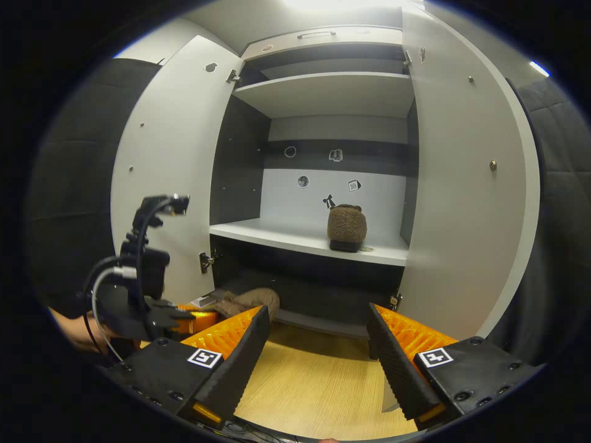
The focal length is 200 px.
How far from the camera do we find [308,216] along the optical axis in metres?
0.66

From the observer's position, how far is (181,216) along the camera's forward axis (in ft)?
1.29

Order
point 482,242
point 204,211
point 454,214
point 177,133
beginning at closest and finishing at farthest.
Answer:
point 482,242, point 454,214, point 177,133, point 204,211

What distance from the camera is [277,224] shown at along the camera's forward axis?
595 millimetres

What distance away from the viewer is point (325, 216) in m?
0.64

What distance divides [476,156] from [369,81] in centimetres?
37.9

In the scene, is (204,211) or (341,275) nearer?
(204,211)

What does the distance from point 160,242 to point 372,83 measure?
629 millimetres

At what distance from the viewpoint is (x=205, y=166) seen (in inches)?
17.18

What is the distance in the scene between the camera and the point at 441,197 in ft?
0.67

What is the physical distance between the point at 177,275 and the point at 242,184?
36.0 centimetres

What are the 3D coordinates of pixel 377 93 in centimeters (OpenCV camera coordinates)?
(20.0, -38.8, 37.8)

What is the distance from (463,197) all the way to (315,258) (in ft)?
1.73

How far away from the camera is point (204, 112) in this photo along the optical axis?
374 millimetres

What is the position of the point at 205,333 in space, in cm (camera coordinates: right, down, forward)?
(-5.7, 7.5, 9.1)

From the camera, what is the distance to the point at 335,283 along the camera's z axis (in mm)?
605

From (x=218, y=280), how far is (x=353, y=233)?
0.41m

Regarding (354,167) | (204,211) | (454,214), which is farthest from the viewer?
(354,167)

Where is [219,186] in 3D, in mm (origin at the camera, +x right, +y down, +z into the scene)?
(-207, -108, 497)

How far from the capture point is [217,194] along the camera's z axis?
494mm

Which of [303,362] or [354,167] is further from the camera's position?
[354,167]

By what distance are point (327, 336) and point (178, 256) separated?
471 millimetres

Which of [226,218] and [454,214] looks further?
[226,218]
